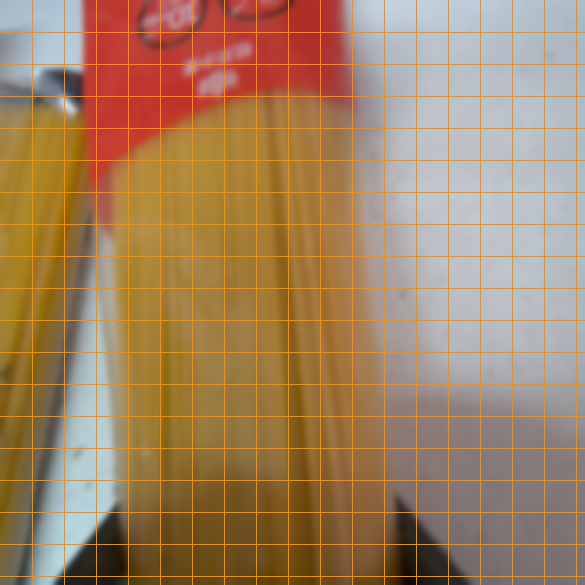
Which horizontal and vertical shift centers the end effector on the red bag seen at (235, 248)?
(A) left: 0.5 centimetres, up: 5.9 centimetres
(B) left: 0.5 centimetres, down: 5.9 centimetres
A
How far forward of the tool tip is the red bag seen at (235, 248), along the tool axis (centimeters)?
1.6 centimetres
